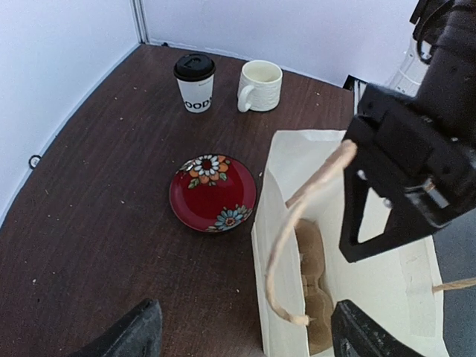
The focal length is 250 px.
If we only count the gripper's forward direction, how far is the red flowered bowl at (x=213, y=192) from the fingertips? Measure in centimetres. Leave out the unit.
34.7
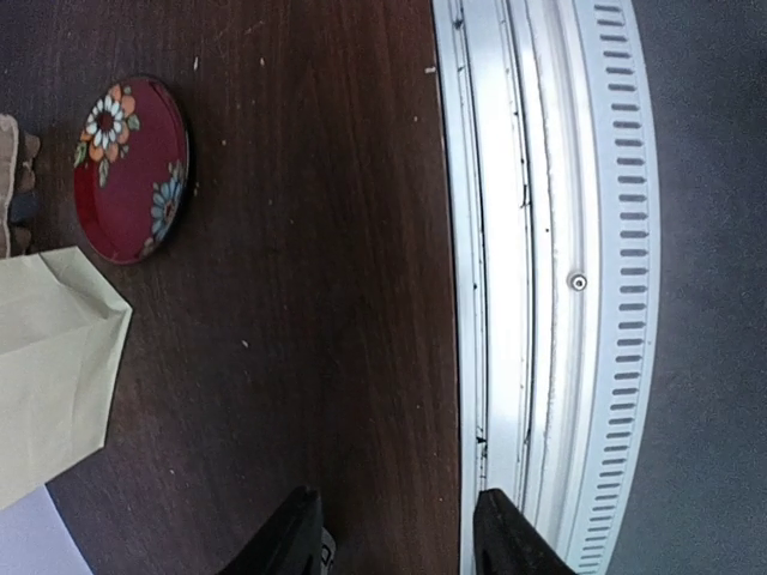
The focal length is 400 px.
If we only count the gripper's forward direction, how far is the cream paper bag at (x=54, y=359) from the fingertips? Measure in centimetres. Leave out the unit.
13.1
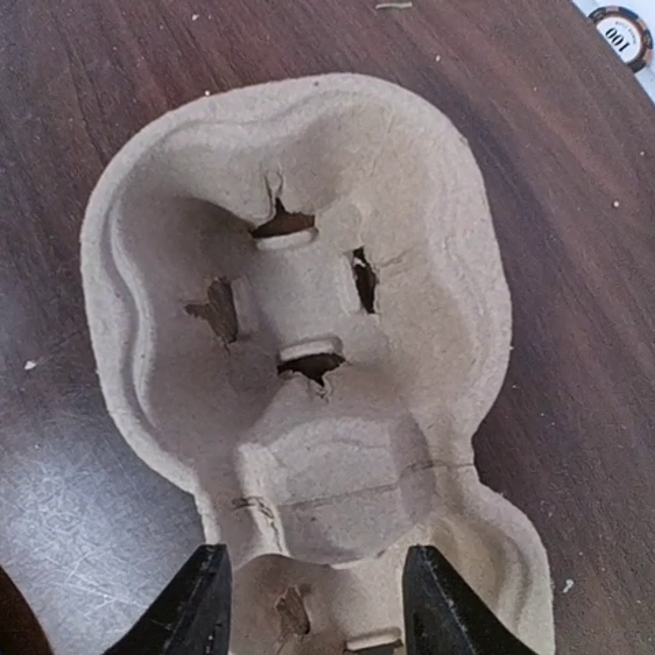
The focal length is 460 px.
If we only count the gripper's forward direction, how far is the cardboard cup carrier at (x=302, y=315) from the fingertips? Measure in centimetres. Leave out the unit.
7.6
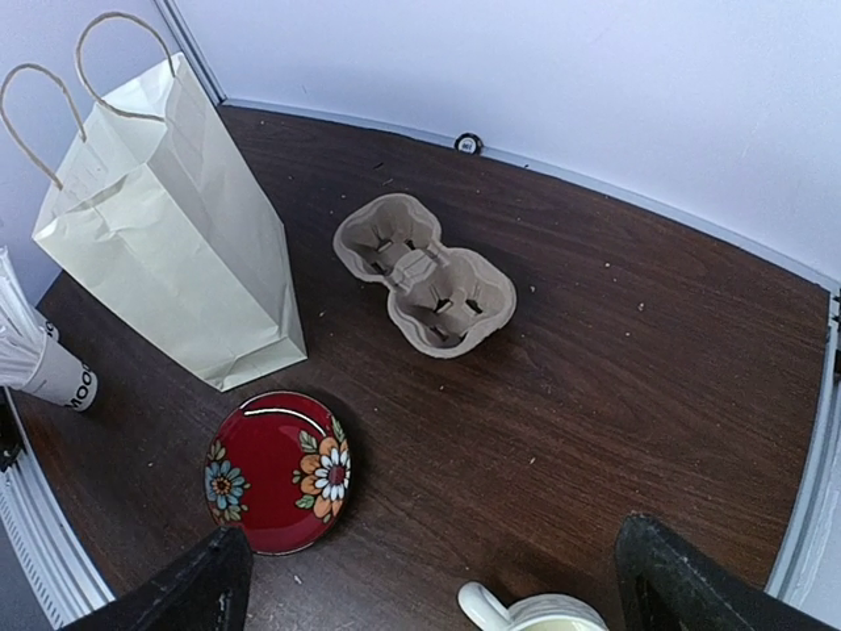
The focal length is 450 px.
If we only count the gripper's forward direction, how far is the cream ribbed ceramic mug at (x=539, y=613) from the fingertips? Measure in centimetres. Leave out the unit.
7.4
